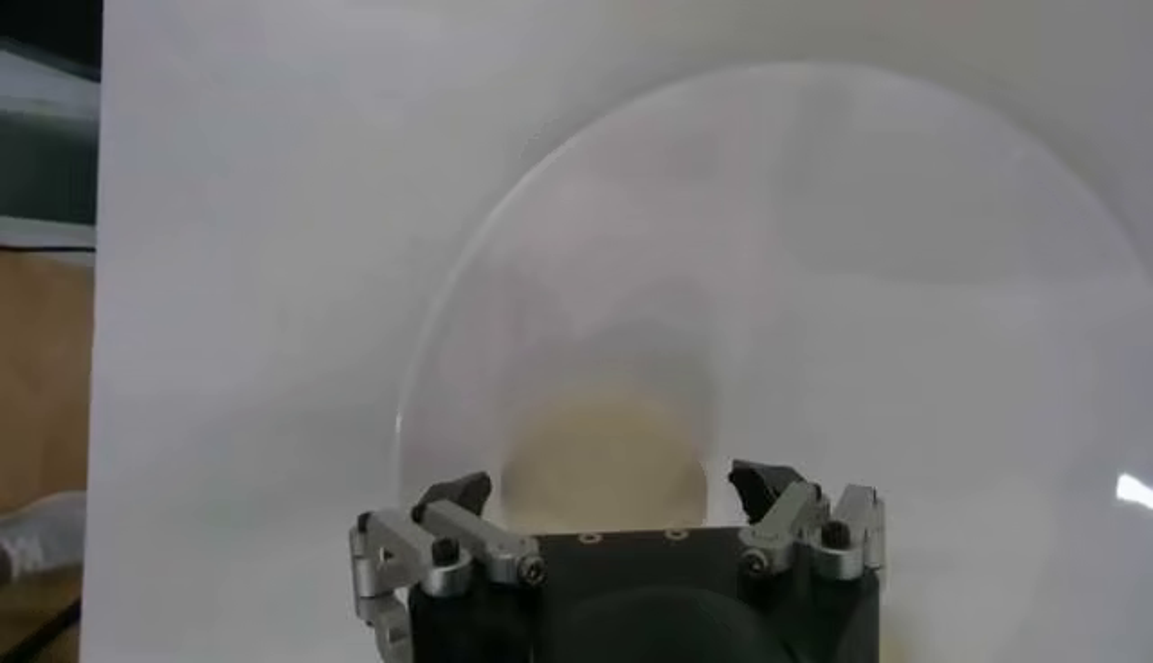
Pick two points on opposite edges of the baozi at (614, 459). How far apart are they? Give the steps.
Physical span ≈ 7.8 cm
Opposite edges: (505, 464), (698, 456)
Span in pixels = √((698 − 505)² + (464 − 456)²) = 193 px
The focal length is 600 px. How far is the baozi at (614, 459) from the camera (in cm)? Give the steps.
Distance from the camera = focal length × physical span / span in pixels = 600 × 7.8 / 193 = 24.2 cm
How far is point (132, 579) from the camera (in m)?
0.23
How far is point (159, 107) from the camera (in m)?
0.22
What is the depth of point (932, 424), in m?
0.25
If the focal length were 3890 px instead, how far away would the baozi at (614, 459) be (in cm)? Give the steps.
Distance from the camera = focal length × physical span / span in pixels = 3890 × 7.8 / 193 = 157.2 cm
